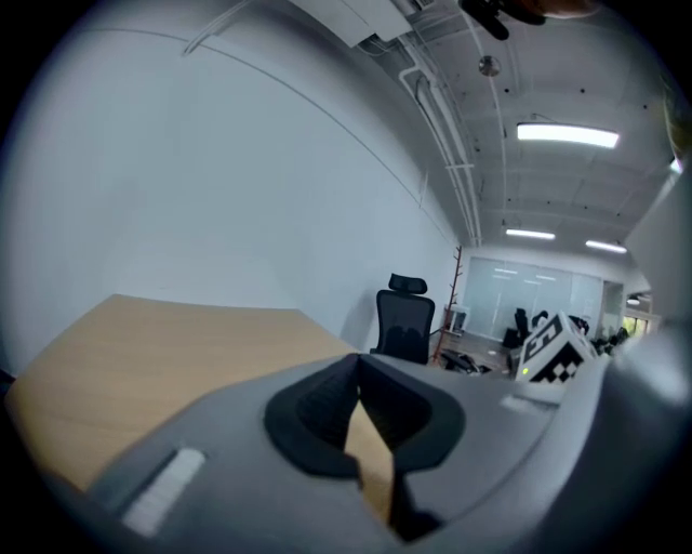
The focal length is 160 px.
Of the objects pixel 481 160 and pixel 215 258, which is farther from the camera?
pixel 481 160

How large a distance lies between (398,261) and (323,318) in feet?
3.361

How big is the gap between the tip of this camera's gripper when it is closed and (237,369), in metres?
0.404

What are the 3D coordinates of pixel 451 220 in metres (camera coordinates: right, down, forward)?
(2.112, -1.166, 3.028)

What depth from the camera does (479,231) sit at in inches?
119.37

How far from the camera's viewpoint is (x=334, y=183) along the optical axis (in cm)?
100.3

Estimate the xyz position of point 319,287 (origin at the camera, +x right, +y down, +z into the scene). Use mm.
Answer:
(-206, 77, 1056)

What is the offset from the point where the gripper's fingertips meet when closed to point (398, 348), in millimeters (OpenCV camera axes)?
(336, 480, 992)

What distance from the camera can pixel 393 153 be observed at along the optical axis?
54.86 inches

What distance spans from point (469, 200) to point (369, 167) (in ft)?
7.594

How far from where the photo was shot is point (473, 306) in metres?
3.667

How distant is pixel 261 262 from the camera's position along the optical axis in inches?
30.44

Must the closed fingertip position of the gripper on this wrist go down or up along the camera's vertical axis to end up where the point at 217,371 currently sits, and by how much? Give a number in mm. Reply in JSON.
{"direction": "down", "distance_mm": 175}

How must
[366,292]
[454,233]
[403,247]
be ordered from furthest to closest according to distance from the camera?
[454,233] > [403,247] > [366,292]

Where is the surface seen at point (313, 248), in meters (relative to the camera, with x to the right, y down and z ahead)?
(-0.232, -0.167, 0.977)

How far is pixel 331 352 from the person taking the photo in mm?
556

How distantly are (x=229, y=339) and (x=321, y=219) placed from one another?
0.811m

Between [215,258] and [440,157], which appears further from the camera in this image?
[440,157]

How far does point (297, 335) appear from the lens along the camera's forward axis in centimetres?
61.6

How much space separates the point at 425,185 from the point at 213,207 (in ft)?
7.522

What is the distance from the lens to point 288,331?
2.062 feet

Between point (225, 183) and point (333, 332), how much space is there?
115.4cm

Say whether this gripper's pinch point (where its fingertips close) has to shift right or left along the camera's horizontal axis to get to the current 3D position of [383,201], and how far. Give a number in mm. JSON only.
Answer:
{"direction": "right", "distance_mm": 283}

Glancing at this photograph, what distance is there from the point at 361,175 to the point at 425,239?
4.641ft

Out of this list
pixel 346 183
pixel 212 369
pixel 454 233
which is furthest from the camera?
pixel 454 233

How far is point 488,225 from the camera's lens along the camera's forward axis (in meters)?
3.651

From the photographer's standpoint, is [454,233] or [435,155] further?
[454,233]
